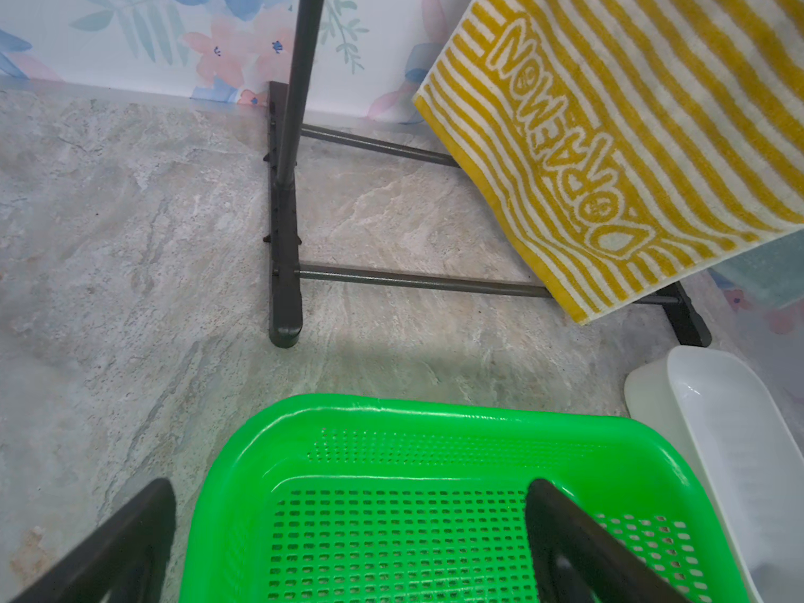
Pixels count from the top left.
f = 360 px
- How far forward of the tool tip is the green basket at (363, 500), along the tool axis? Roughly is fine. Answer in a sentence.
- The green basket at (363, 500) is 5 inches ahead.
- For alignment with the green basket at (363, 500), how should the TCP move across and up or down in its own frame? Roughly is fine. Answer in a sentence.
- Move 0 inches right and 7 inches down to align with the green basket at (363, 500).
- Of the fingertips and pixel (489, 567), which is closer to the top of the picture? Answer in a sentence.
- The fingertips are closer to the top edge than pixel (489, 567).
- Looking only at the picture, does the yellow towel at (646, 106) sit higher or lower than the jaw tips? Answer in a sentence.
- The yellow towel at (646, 106) is higher in the picture.
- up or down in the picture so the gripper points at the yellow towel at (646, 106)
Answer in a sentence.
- I'd say up.
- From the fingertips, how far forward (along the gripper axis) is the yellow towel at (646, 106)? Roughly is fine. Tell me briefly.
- Around 11 inches forward.
